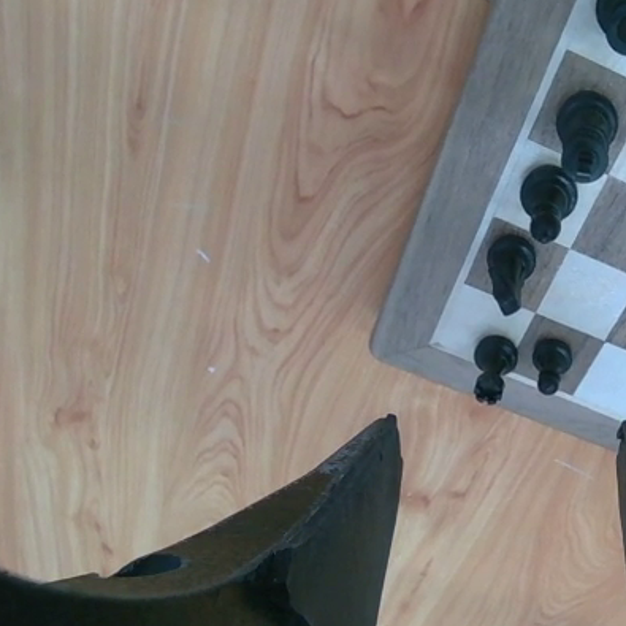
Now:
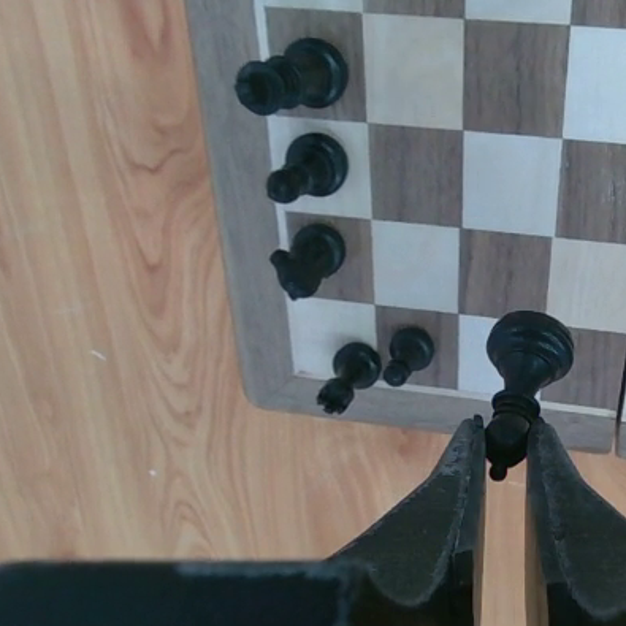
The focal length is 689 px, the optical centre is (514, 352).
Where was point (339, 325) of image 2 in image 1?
[494, 319]
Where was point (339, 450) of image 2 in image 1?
[414, 398]
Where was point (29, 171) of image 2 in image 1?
[206, 70]
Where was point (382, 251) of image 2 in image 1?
[565, 275]
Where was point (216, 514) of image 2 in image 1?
[263, 419]
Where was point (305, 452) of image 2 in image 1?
[380, 391]
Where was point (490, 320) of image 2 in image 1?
out of view
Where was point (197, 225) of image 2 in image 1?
[369, 178]
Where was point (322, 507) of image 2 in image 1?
hidden
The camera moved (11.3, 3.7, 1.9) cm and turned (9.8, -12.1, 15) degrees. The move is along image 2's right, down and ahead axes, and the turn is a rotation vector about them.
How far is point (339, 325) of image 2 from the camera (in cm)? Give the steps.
In image 1: (494, 319)
Lens distortion: small
Corrected for the turn = (494, 319) rotated by (-9.8, 12.1, -15) degrees = (648, 424)
Parallax in x = 648 - 339 = 309 px
Pixels from centre = 648 - 514 = 134 px
Depth = (focal length * move right - pixels from centre * move ahead) / parallax = (689 * 11.3 - 134 * 1.9) / 309 = (7785.7 - 254.6) / 309 = 7531.1 / 309 = 24.4 cm
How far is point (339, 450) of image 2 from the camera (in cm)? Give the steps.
In image 1: (414, 398)
Lens distortion: small
Corrected for the turn = (414, 398) rotated by (-9.8, 12.1, -15) degrees = (590, 523)
Parallax in x = 590 - 339 = 251 px
Pixels from centre = 590 - 514 = 76 px
Depth = (focal length * move right - pixels from centre * move ahead) / parallax = (689 * 11.3 - 76 * 1.9) / 251 = (7785.7 - 144.4) / 251 = 7641.3 / 251 = 30.4 cm
